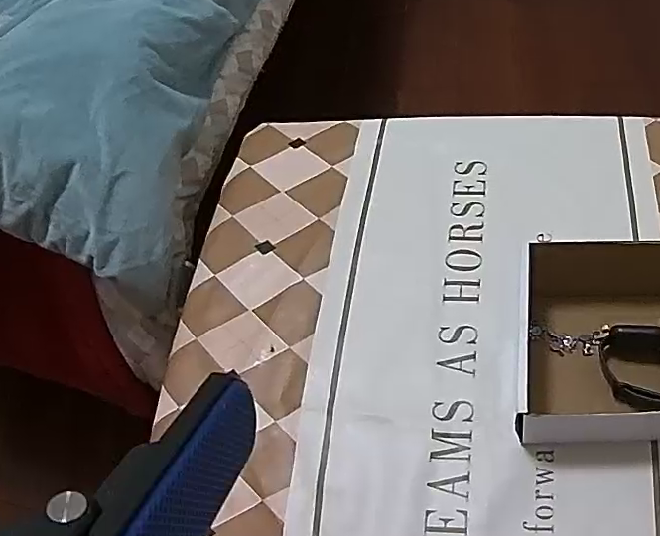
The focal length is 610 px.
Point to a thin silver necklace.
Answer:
(565, 341)

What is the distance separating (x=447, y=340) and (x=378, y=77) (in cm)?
96.5

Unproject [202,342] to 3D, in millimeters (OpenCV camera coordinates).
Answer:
(-106, 62, 493)

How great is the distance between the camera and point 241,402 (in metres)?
0.117

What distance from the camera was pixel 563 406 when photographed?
0.389 metres

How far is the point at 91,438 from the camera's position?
0.995 metres

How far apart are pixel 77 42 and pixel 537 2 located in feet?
3.843

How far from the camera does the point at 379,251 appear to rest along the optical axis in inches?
19.59

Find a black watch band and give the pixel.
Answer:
[644,366]

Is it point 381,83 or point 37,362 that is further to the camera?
point 381,83

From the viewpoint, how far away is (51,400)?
3.456 feet

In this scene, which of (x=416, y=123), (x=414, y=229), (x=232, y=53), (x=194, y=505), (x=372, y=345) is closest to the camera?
(x=194, y=505)

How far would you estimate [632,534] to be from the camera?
1.086 ft

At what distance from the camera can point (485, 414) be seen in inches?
15.89

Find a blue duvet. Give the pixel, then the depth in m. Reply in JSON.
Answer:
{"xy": [19, 44], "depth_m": 0.516}

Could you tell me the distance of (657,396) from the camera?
35.1cm

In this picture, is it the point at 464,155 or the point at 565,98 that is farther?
the point at 565,98

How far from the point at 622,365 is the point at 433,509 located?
0.167 m

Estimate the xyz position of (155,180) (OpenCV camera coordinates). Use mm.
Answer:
(-158, -73, 525)

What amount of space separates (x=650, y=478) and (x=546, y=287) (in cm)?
15.9
